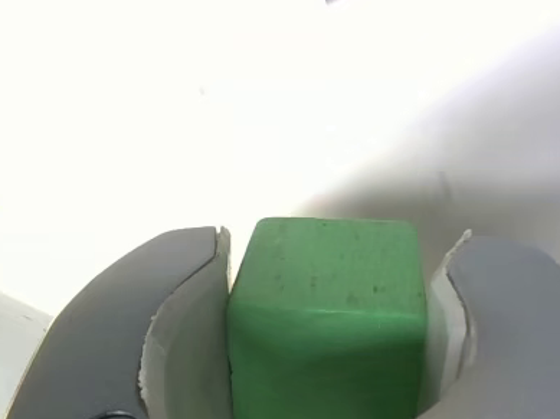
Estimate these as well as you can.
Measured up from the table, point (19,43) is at 0.0 cm.
